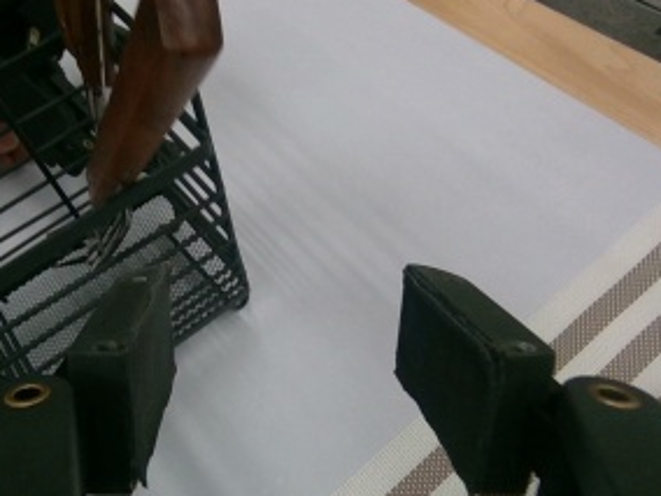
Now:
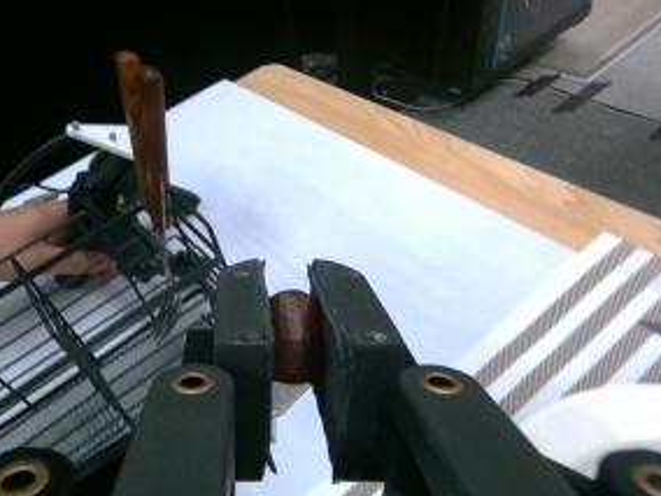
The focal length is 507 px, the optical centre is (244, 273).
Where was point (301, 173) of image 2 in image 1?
[304, 26]
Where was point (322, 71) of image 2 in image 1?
out of view
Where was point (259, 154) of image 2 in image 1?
out of view
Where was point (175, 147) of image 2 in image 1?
out of view
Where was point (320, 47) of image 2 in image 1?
out of view
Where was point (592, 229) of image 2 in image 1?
out of view
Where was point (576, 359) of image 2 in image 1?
out of view
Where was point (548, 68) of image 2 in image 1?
out of view
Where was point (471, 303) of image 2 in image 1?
[549, 231]
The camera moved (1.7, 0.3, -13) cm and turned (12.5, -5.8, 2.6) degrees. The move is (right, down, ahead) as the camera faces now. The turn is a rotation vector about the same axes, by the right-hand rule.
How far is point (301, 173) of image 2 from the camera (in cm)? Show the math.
Match in image 1: (304, 26)
Lens distortion: small
With the camera's turn undone = (304, 26) rotated by (-12.5, 5.8, -2.6) degrees = (342, 146)
Shift in x = 342 - 301 = 41 px
Pixels from centre = 342 - 244 = 98 px
Depth = (focal length * move right - pixels from centre * move ahead) / shift = (507 * 1.7 - 98 * (-13)) / 41 = (861.9 - (-1274)) / 41 = 2135.9 / 41 = 52.1 cm
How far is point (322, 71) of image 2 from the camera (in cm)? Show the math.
Match in image 1: out of view, so can't triangulate
Estimated depth: about 187.7 cm
